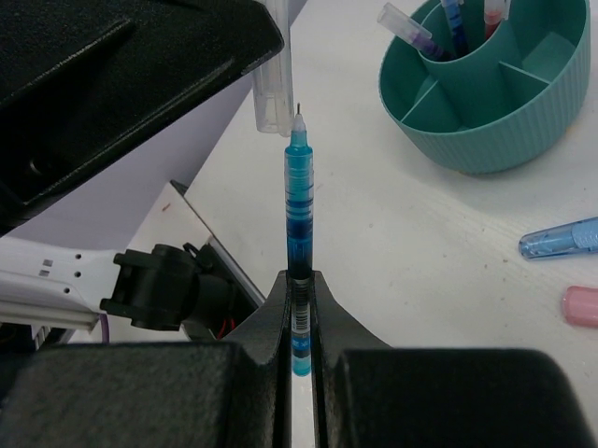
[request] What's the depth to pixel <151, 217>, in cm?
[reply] 67
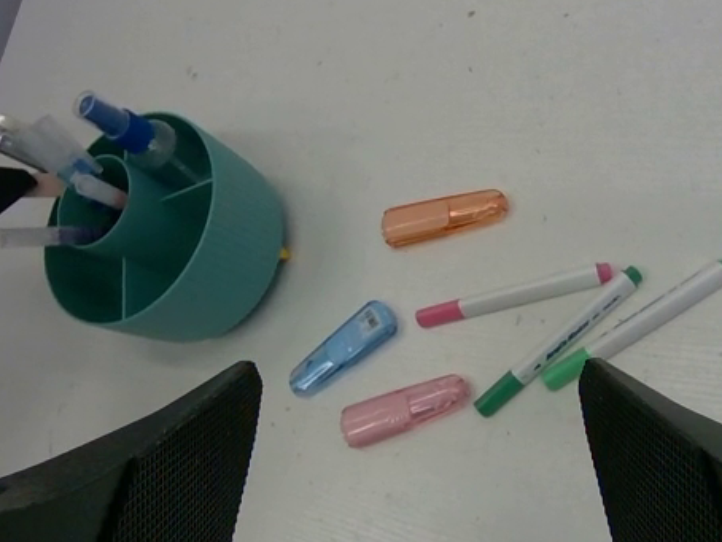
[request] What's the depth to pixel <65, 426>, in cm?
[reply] 53
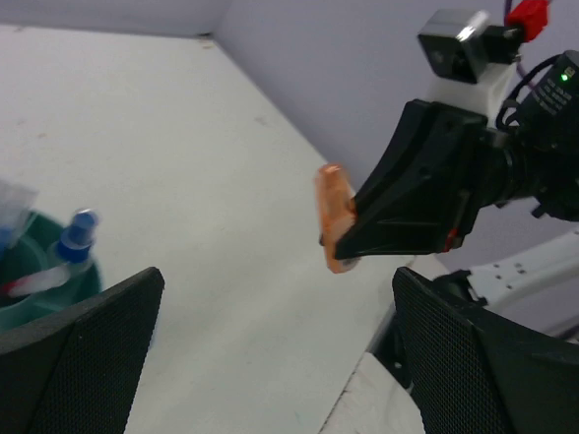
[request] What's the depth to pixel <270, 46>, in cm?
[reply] 91
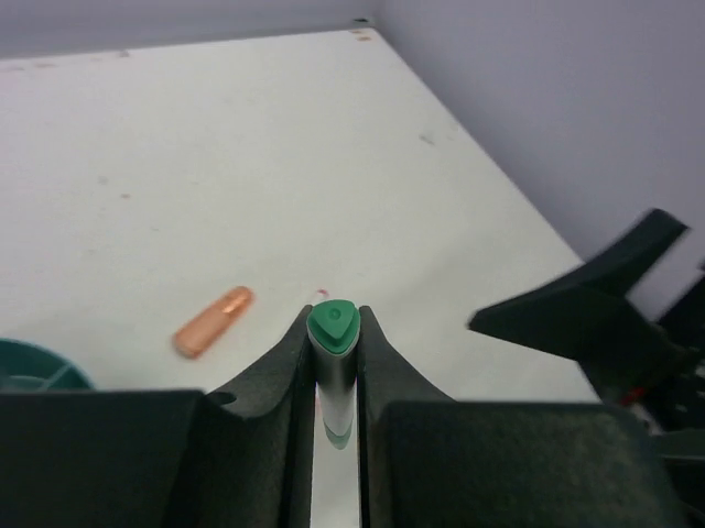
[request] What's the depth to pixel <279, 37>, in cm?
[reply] 66
